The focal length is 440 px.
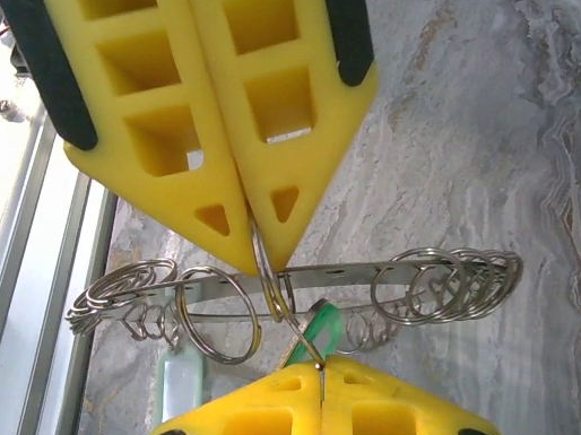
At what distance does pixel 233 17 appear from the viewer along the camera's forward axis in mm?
67

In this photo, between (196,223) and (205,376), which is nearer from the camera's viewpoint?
(196,223)

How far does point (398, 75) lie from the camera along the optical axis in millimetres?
291

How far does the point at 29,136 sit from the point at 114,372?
16.4 centimetres

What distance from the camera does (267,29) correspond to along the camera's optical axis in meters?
0.07

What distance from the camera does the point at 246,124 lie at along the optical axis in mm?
70

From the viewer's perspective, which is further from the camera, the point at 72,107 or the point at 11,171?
the point at 11,171

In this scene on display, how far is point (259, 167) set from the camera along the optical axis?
0.238 ft

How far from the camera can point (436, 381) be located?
0.692 ft

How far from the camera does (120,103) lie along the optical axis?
6.9 cm

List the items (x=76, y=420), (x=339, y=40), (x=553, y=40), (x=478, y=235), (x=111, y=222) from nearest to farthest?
(x=339, y=40), (x=76, y=420), (x=478, y=235), (x=111, y=222), (x=553, y=40)

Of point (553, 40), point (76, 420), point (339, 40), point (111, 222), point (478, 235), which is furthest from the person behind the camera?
point (553, 40)

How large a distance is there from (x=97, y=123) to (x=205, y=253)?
18.1 cm

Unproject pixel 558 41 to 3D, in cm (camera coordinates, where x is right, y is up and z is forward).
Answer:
(18.8, 12.4, 29.5)

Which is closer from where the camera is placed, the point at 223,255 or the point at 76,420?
the point at 223,255

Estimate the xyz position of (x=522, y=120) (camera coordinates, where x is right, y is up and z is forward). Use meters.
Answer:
(0.147, 0.062, 0.270)

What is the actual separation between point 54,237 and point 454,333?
0.23 meters

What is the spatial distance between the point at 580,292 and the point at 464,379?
0.08 meters

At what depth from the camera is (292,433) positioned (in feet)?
0.21

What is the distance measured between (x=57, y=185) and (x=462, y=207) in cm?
24.1

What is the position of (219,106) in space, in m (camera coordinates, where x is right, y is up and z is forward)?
(-0.011, 0.017, 0.069)

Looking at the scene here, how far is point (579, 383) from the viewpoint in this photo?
205 millimetres

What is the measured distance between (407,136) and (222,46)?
0.729ft
